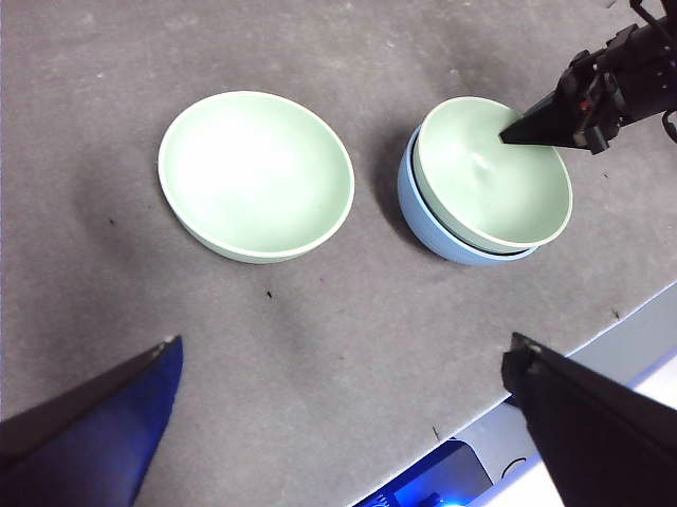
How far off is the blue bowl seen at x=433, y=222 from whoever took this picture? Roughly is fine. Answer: 36 cm
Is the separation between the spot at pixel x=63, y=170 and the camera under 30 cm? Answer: no
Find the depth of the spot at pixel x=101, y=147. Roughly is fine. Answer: 37 cm
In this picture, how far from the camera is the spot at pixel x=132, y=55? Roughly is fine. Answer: 42 cm
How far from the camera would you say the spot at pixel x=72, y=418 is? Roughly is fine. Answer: 9 cm
